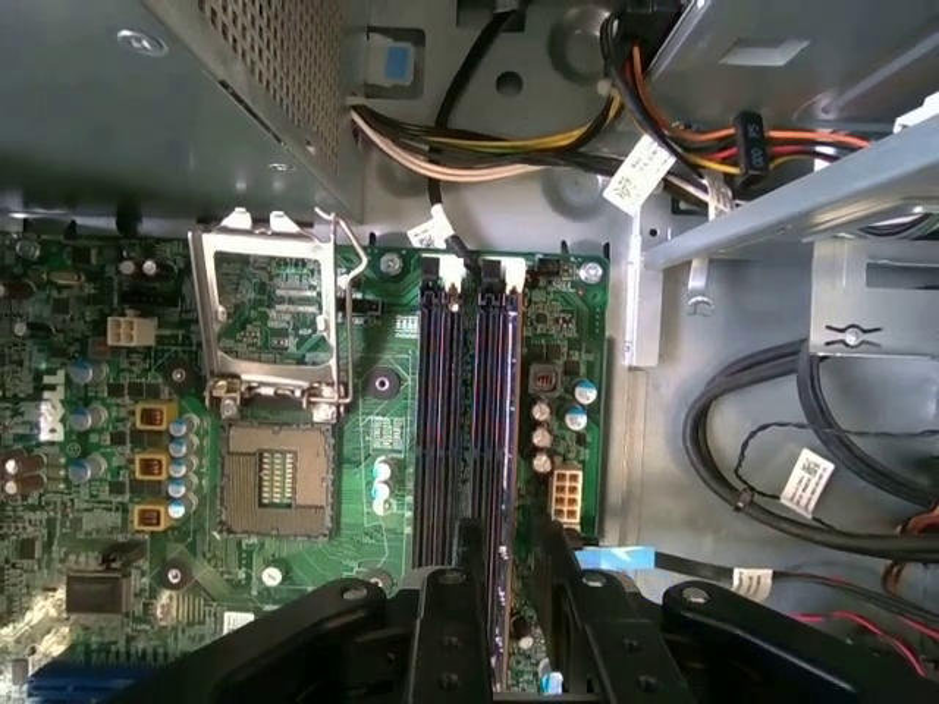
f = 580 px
Is the empty CPU socket narrower than 0.07 m or not?
(A) No
(B) Yes
(B)
For the ram at (509, 408) to reach the location of the empty CPU socket at (276, 486), what distances along the camera's left/right, up/down and forward/back are needed?
(A) right 0.085 m, up 0.030 m, forward 0.014 m
(B) left 0.085 m, down 0.030 m, forward 0.014 m
(C) left 0.085 m, up 0.030 m, forward 0.014 m
(D) right 0.085 m, down 0.030 m, forward 0.014 m
(B)
